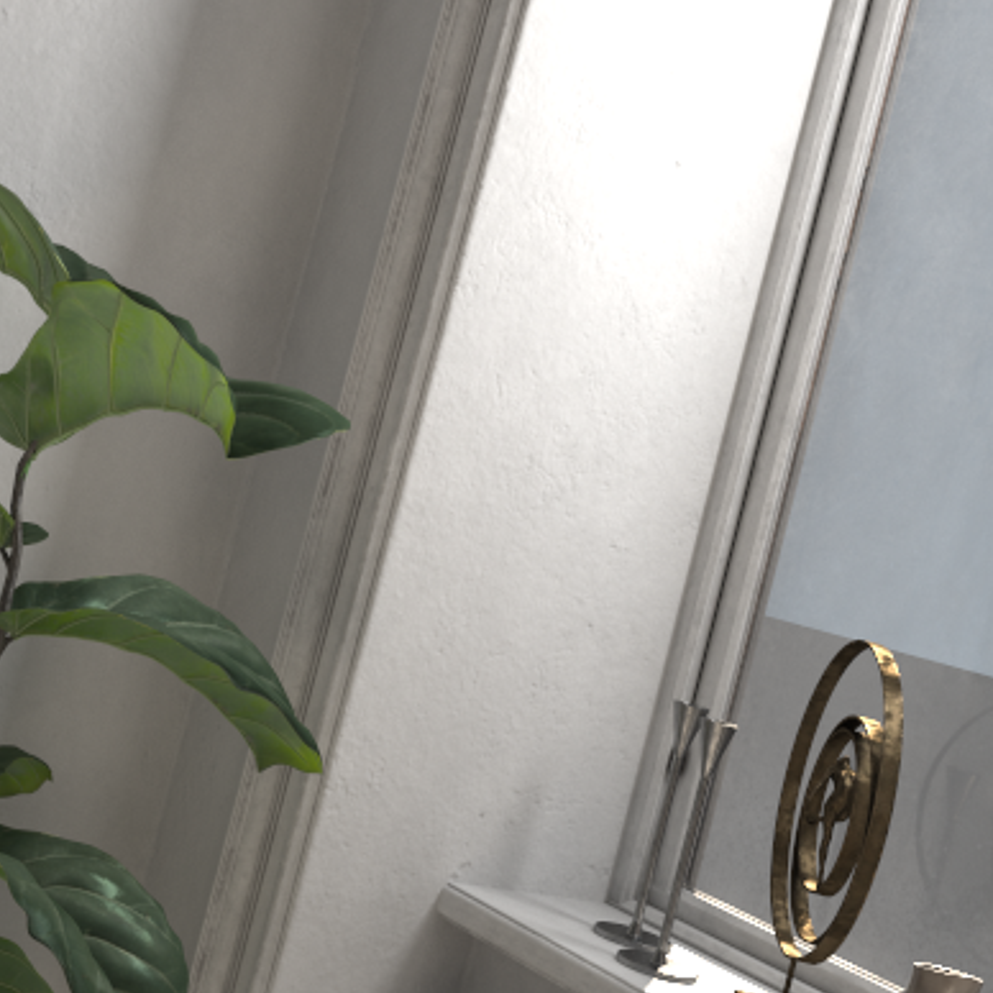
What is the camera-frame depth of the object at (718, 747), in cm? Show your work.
Edges: (714, 721), (668, 980)
Actual span parallel to the image plane ≈ 29.9 cm
Span in pixels = √((714 − 668)² + (980 − 721)²) = 263 px
Focal length ≈ 2270 px
Distance from the camera = focal length × actual span / span in pixels = 2270 × 29.9 / 263 = 258.1 cm
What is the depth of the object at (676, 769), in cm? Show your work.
Edges: (697, 705), (611, 941)
Actual span parallel to the image plane ≈ 29.9 cm
Span in pixels = √((697 − 611)² + (941 − 705)²) = 251 px
Distance from the camera = focal length × actual span / span in pixels = 2270 × 29.9 / 251 = 270.4 cm
